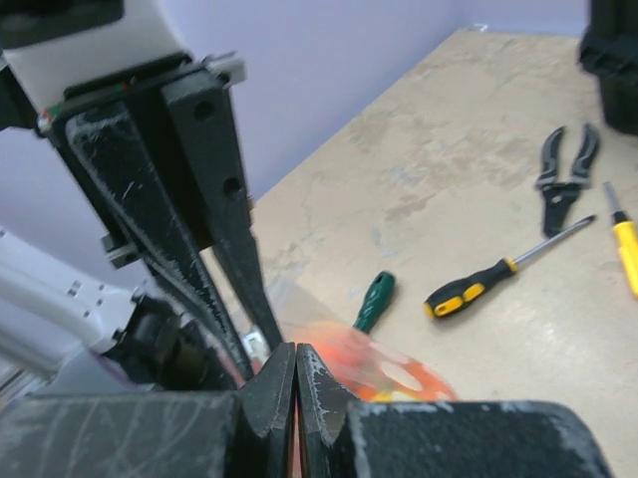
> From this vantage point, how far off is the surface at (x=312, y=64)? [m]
0.779 m
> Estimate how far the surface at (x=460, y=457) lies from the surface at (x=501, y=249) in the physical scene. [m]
0.498 m
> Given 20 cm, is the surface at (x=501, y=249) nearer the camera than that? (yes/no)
No
